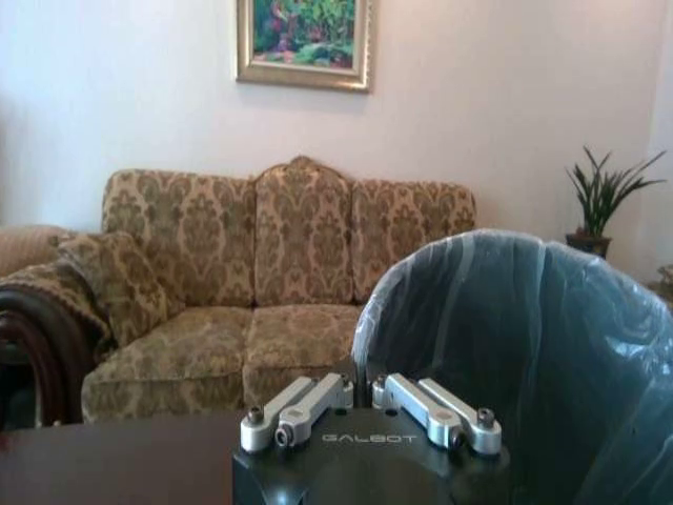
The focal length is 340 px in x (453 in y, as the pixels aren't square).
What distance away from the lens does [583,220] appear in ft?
8.357

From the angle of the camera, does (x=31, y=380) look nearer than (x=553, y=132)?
Yes

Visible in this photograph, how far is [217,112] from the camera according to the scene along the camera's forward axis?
2023 millimetres

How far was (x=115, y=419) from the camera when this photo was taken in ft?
3.780

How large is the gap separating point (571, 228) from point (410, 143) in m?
1.358

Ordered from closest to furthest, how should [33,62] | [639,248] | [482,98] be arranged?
[33,62], [482,98], [639,248]

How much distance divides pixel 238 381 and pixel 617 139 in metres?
2.934

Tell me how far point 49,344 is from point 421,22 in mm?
2263

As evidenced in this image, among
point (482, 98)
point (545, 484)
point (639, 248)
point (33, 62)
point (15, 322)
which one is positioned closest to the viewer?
point (545, 484)

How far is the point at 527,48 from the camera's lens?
2.330m

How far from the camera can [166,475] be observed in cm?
68.9

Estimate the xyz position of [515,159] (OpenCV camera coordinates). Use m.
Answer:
(1.233, -0.499, 2.401)

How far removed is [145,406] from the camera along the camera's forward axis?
3.846 ft

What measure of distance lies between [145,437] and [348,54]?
1888mm

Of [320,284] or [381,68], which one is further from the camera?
[381,68]

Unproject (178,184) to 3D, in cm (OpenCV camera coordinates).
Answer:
(-83.7, -26.8, 175.8)

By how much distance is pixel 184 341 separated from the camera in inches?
52.07

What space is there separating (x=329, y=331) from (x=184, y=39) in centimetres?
152.1

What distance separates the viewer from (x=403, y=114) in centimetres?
222.9

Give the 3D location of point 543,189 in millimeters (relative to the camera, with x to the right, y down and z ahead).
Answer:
(1465, -347, 2464)

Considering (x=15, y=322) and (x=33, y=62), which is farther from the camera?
(x=33, y=62)

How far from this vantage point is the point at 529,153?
7.921 ft

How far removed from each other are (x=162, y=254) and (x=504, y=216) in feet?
7.179
